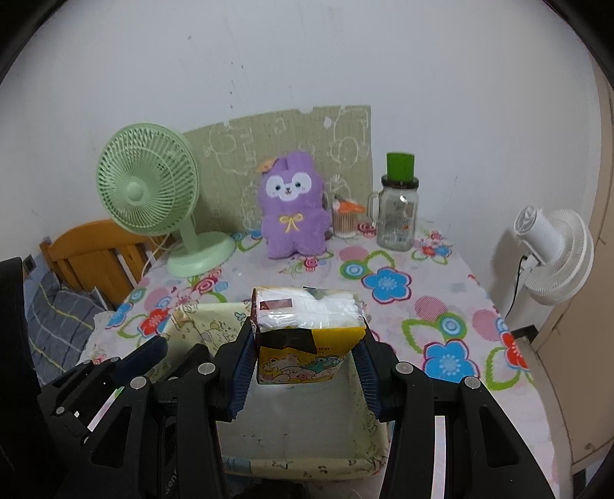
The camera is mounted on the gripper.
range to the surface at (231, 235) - 23.0 inches
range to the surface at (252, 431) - 7.6 inches
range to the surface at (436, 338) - 10.5 inches
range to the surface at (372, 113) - 16.6 inches
